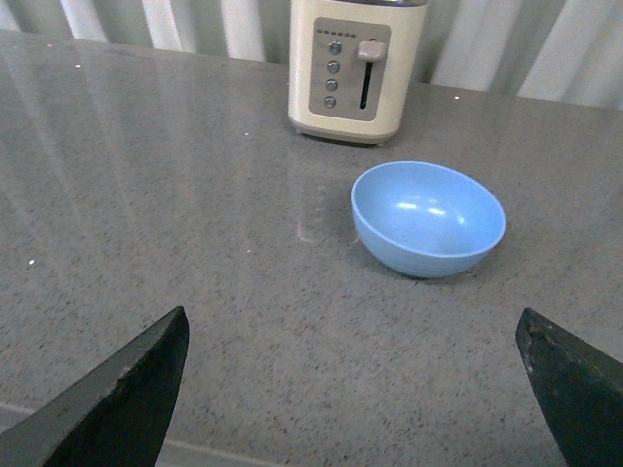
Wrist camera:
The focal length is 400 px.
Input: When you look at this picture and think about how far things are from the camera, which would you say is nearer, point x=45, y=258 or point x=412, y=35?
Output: point x=45, y=258
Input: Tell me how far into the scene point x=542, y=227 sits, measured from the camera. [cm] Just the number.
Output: 42.2
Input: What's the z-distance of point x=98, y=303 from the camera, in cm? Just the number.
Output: 31.0
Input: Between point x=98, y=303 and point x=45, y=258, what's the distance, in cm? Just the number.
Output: 8.0
